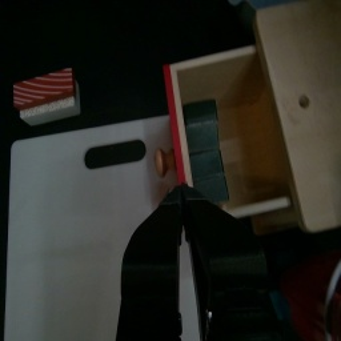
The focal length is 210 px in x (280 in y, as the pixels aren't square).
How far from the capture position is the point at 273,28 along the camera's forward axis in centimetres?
19.0

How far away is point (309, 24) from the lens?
0.191m

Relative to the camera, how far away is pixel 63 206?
261mm

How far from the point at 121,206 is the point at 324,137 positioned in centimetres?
21.5

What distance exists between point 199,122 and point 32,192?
21.8 centimetres

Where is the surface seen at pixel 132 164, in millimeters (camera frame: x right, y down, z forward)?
(-51, -5, 274)

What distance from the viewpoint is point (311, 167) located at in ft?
0.528

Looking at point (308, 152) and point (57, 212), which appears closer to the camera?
point (308, 152)

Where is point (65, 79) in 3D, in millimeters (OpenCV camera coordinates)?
(-135, -86, 265)

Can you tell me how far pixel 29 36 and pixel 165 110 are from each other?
0.230 m

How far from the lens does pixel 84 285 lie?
0.241 m

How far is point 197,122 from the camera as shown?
0.765 ft

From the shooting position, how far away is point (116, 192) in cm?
26.6

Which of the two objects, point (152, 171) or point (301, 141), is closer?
point (301, 141)

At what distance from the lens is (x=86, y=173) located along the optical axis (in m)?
0.270

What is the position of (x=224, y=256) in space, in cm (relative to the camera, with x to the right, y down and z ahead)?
(1.8, 2.3, 7.2)

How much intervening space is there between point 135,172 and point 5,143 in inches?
7.00

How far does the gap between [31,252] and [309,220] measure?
0.952 feet

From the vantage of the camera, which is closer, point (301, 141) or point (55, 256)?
point (301, 141)

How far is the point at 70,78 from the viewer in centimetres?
26.5

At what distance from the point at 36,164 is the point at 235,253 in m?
0.283
